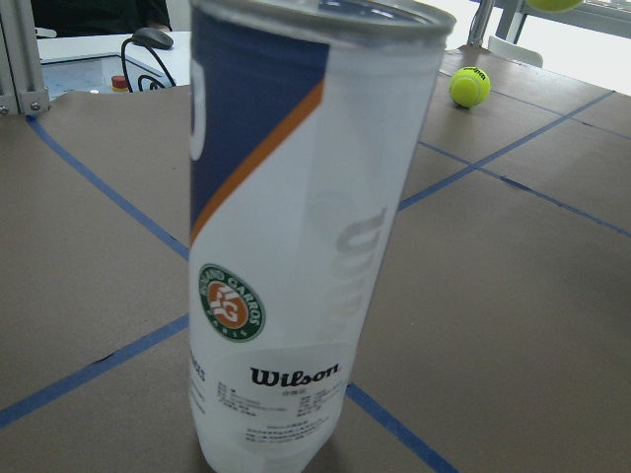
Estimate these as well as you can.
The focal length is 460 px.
- In this picture, how far from the camera is the point at (97,342)?
a. 0.180 m
b. 0.278 m
- b.
- How far from the camera would you say the point at (352,97) is?
a. 0.070 m
b. 0.112 m
- b.
- Estimate the camera's range to the point at (70,41).
a. 1.774 m
b. 2.841 m
c. 4.549 m
d. 1.108 m
- d.
- What is the distance between the point at (97,342) and the point at (352,97), measured point to point?
a. 0.239 m
b. 0.121 m
- a.
- I'd like to know the distance between the point at (526,443) and the point at (629,153).
a. 0.655 m
b. 0.325 m
c. 0.161 m
- a.
